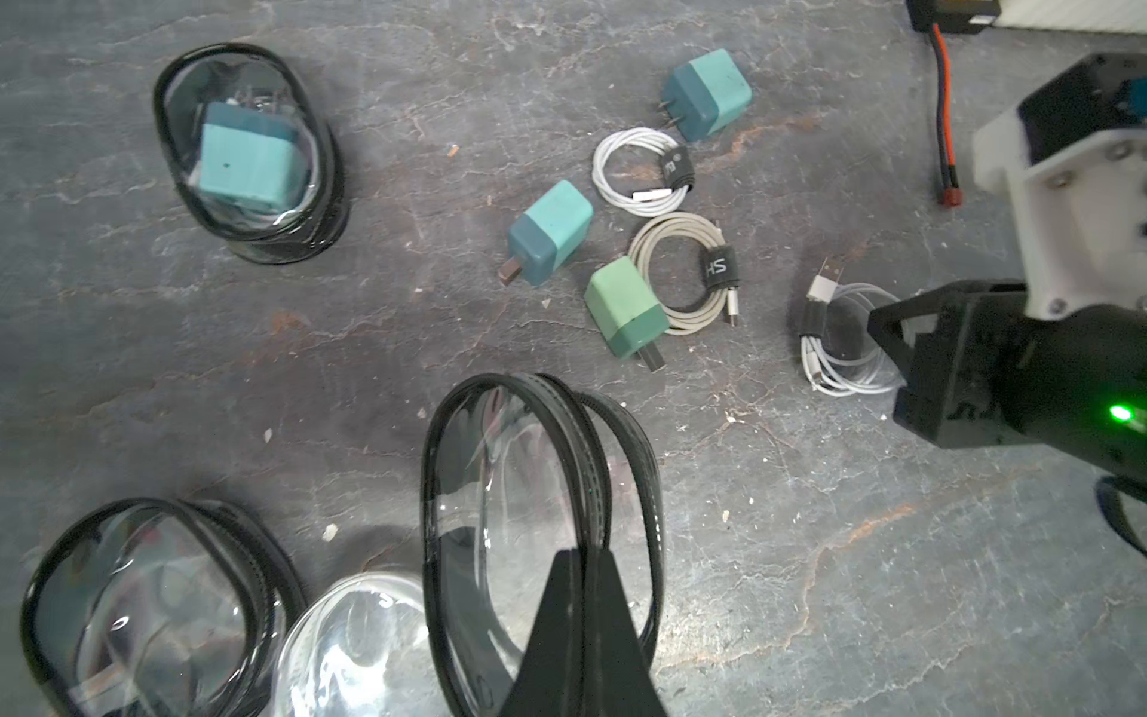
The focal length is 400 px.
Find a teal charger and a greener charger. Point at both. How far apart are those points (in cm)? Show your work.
Teal charger: at (549, 233), depth ≈ 21.7 cm
Greener charger: at (627, 308), depth ≈ 21.7 cm
Gap across the image ≈ 5.7 cm
Depth gap = 21.7 − 21.7 = 0.0 cm
Straight-line distance = √(gap across the image² + depth gap²) = √(5.7² + 0.0²) = 5.7 cm
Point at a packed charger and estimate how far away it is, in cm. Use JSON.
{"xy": [247, 162], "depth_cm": 21.1}
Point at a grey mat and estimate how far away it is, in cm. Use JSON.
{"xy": [807, 558], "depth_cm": 25.0}
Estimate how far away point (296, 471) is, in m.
0.22
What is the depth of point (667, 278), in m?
0.27
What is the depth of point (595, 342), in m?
0.25
